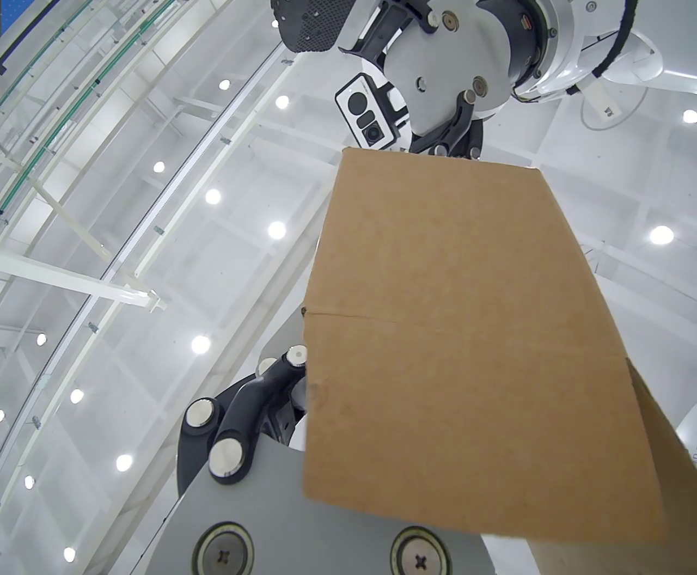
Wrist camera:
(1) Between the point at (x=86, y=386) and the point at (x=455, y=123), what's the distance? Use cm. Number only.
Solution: 528
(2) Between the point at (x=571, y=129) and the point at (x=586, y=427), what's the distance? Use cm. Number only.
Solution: 421
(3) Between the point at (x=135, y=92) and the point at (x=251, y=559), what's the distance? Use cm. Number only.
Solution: 463
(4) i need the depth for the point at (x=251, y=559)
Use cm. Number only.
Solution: 5
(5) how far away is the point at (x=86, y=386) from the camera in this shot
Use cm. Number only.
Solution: 356
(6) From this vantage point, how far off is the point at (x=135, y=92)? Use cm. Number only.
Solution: 306
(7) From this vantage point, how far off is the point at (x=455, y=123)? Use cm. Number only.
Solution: 13
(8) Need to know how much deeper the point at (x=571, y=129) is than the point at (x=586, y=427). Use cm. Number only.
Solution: 273
